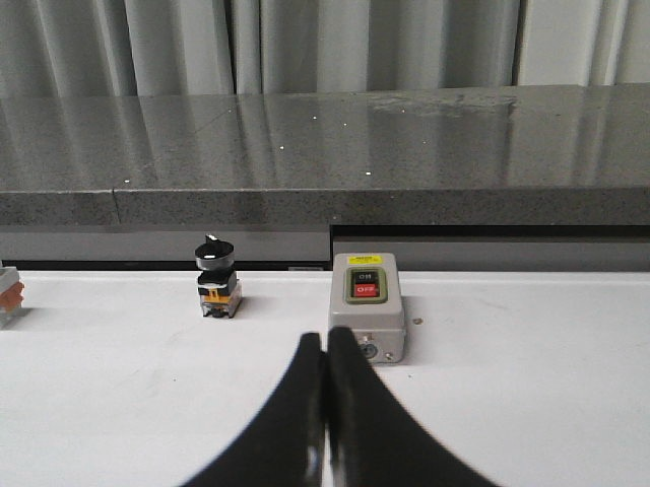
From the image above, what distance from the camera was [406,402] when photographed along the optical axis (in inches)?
14.21

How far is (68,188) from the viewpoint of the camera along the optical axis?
52.9 cm

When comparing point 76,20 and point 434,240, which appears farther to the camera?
point 76,20

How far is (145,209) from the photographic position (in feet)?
1.705

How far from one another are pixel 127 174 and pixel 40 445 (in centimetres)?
31.4

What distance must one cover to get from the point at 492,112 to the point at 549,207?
0.372 meters

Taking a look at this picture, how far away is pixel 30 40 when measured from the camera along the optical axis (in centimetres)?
113.4

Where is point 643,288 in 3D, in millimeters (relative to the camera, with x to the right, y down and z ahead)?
(310, 55, 487)

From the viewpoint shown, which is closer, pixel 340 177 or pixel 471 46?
pixel 340 177

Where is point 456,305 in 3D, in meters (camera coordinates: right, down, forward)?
(0.127, 0.070, 0.471)

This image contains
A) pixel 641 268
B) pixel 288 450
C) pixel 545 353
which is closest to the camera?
pixel 288 450

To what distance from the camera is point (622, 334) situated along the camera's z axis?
0.423 meters

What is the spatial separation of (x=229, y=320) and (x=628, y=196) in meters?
0.388

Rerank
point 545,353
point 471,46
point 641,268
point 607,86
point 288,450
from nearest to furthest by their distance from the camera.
1. point 288,450
2. point 545,353
3. point 641,268
4. point 607,86
5. point 471,46

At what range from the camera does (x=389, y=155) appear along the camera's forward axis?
60.3cm

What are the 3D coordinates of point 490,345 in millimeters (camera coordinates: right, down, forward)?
(139, 94, 415)

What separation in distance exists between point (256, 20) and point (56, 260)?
2.205ft

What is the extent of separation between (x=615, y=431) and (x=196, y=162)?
48.9 centimetres

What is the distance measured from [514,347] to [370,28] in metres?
0.804

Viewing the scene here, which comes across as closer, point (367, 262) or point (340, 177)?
point (367, 262)

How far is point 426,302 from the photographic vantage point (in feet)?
1.565

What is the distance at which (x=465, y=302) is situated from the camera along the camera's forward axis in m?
0.474

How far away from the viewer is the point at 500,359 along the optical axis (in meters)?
0.399
